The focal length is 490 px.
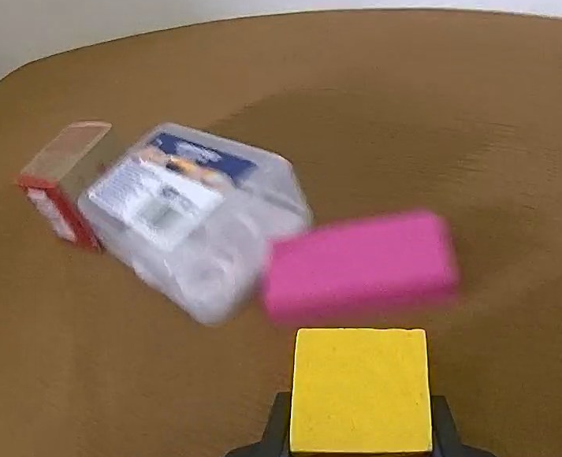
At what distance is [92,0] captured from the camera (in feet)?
1.666

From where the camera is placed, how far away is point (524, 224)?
155 millimetres

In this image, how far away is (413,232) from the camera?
14.6 cm

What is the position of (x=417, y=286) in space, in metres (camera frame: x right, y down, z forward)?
(0.039, 0.016, 0.134)

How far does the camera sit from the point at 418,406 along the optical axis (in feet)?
0.297

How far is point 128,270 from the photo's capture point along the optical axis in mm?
201

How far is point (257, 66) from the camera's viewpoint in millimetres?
308

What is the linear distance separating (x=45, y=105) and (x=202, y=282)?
355 mm

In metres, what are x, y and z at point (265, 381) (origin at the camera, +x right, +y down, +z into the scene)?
(-0.006, 0.046, 0.143)

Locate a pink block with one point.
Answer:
(363, 265)

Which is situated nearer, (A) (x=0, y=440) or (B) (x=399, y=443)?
(B) (x=399, y=443)

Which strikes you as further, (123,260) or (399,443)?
(123,260)

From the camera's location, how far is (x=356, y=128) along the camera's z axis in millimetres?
225

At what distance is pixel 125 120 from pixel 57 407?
207 mm

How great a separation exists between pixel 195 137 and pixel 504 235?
0.398ft

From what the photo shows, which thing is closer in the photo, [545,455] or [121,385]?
[545,455]

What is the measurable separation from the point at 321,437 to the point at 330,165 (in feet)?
0.451

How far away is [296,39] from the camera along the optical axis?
327 mm

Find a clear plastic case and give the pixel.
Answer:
[194,217]

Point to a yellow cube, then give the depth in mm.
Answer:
[361, 391], 96 mm

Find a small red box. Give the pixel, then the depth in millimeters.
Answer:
[64, 194], 192 millimeters
